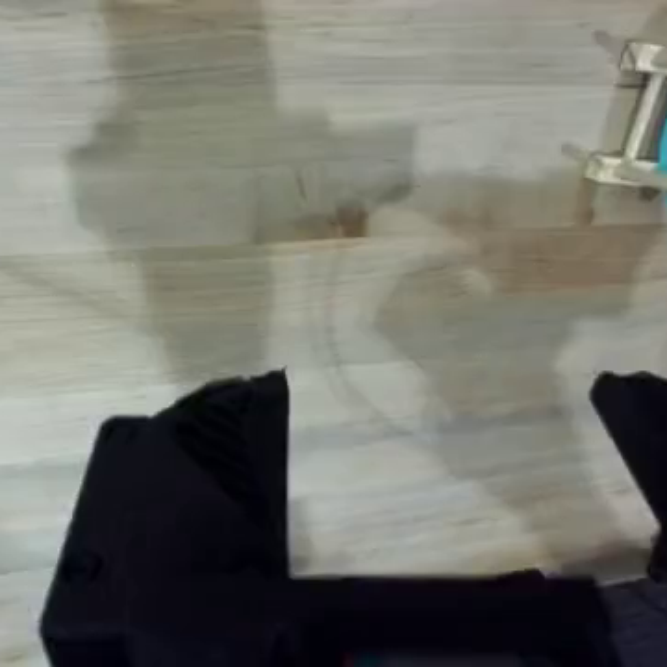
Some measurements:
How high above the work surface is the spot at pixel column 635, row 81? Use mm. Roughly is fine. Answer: 0 mm
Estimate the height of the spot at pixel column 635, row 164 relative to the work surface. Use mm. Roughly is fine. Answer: 18 mm
